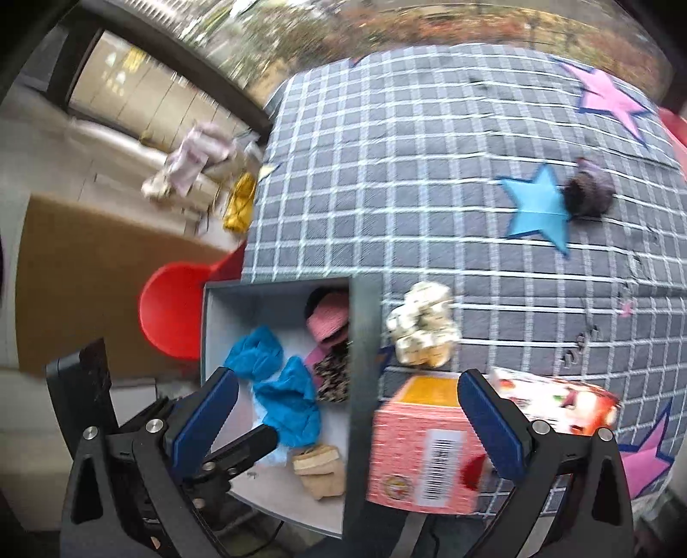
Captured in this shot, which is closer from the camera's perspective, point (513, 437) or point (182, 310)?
point (513, 437)

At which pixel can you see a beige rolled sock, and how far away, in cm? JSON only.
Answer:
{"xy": [320, 470], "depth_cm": 26.9}

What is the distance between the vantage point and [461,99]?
0.964 ft

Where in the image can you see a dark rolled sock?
(588, 193)

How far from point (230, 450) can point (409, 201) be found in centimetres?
31.7

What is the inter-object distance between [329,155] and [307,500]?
0.492m

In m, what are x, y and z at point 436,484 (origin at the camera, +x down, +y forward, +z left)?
(0.124, 0.131, -0.058)

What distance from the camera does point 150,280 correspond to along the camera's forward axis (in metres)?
0.615

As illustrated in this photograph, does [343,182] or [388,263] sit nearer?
[388,263]

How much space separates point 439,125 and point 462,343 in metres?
0.297

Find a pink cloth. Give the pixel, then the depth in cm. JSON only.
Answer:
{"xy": [328, 320], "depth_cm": 27.2}

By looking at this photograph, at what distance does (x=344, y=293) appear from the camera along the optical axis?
0.916ft

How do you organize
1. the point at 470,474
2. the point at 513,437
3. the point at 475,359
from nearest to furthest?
the point at 513,437 < the point at 470,474 < the point at 475,359

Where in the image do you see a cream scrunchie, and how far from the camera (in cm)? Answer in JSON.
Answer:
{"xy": [423, 332], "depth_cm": 24.4}

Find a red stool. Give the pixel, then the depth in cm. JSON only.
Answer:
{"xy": [171, 309], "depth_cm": 65.6}

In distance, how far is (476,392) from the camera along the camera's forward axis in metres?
0.091

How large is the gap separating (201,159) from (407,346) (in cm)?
84.2

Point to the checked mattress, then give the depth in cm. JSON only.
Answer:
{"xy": [408, 171], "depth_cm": 31.9}

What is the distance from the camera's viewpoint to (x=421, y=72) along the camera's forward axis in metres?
0.317

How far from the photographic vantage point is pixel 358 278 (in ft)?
0.765

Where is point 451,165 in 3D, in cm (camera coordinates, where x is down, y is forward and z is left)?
(-16.6, 29.6, -13.6)

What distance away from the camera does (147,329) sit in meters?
0.575

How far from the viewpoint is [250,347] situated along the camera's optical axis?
0.324 metres
